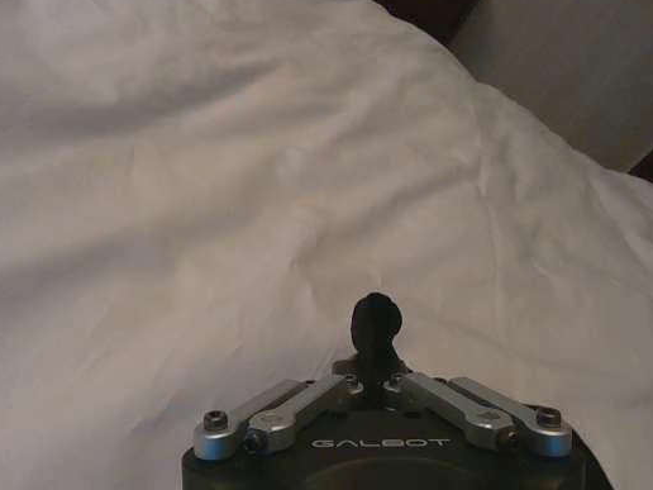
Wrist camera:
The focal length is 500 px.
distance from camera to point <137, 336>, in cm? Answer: 22.4 centimeters
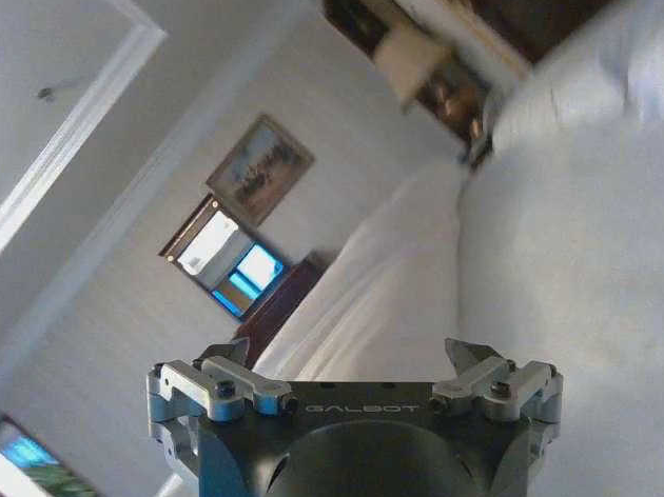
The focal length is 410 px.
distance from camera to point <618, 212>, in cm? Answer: 59.0 centimeters
